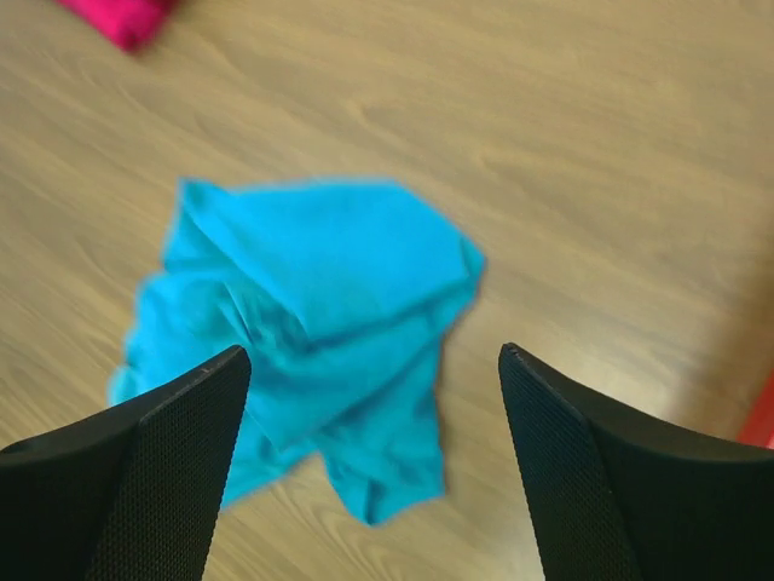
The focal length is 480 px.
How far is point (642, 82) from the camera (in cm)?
32.4
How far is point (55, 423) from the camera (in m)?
0.413
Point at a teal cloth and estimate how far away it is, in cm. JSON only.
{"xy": [340, 281], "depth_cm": 30.4}
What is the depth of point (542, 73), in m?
0.344
